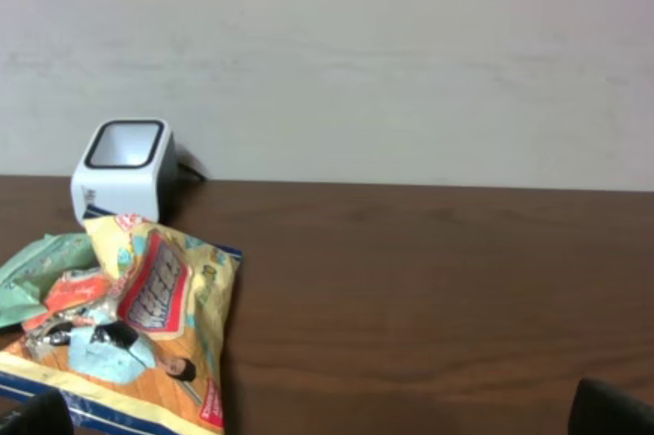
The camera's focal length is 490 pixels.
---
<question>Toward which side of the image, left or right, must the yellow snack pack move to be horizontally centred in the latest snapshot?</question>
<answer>right</answer>
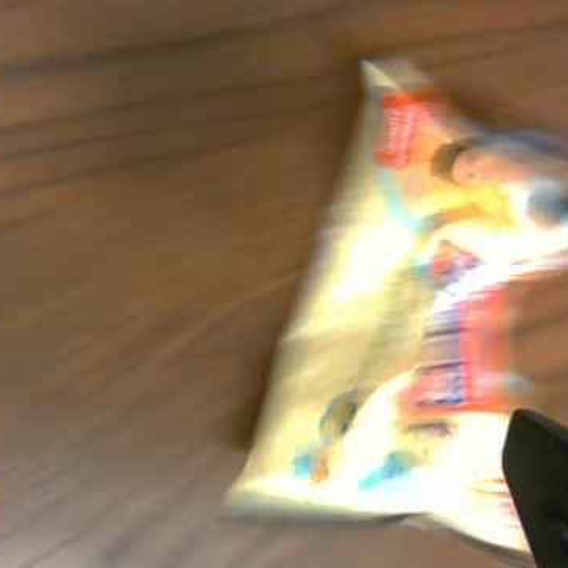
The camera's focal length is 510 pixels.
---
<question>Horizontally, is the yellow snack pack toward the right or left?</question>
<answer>right</answer>
